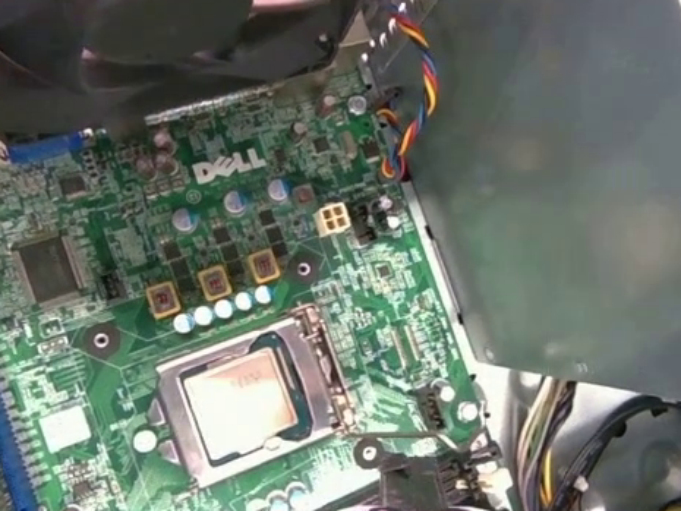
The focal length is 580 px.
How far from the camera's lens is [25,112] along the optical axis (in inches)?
5.75

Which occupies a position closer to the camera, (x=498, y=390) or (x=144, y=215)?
(x=144, y=215)

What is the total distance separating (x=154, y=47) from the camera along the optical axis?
13.1cm

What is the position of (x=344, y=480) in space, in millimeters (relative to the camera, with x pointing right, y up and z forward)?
(2, -85, 221)

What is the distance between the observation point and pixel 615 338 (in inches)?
6.03

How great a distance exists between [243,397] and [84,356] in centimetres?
5.6

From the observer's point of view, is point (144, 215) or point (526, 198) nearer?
point (526, 198)

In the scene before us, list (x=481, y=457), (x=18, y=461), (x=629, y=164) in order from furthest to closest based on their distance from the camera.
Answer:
1. (x=481, y=457)
2. (x=18, y=461)
3. (x=629, y=164)

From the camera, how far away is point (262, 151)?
22.6 centimetres

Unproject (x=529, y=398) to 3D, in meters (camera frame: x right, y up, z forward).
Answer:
(0.083, -0.063, 0.250)

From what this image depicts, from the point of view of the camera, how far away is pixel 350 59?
225mm

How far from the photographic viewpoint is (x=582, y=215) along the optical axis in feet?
0.490

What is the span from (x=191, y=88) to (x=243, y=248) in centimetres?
6.8

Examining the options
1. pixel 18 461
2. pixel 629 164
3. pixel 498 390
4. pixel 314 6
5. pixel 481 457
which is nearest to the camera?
pixel 629 164

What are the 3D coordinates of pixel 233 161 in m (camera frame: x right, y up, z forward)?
(-0.041, 0.036, 0.223)

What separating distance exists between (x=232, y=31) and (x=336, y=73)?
3.97 inches

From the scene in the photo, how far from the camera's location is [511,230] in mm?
186

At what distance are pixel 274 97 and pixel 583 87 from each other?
12.9 centimetres

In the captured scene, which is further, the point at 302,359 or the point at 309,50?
the point at 302,359

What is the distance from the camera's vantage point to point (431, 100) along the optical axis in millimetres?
164

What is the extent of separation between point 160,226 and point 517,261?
127 mm

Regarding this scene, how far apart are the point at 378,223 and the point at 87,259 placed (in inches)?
4.21

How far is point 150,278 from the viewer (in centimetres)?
21.3
